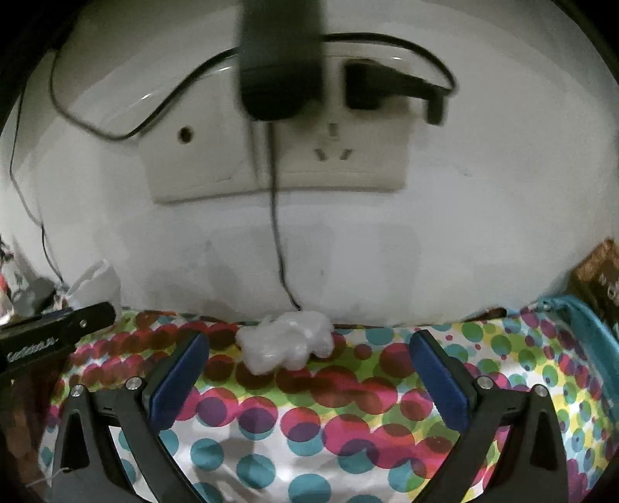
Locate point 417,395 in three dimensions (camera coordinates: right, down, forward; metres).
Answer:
(0.067, 0.081, 0.119)

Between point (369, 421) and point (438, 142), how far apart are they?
157 millimetres

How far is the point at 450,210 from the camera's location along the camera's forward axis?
0.124 m

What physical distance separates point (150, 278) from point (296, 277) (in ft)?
0.429

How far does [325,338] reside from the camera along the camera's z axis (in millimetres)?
154

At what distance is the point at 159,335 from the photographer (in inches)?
6.68

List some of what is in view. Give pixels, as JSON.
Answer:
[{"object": "crumpled white wad", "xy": [286, 341]}]

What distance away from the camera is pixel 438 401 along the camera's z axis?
7.0cm

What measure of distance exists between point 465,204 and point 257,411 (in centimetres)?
17.7

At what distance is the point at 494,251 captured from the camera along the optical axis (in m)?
0.135

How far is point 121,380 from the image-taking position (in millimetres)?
127

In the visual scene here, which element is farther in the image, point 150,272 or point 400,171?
point 150,272

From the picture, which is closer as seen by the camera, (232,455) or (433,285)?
(232,455)

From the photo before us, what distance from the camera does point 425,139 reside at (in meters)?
0.099

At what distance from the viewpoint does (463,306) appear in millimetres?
165

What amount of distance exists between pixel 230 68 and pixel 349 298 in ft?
0.537

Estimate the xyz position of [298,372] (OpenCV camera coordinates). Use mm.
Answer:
(-6, 71, 142)

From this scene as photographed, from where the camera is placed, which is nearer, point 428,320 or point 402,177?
point 402,177
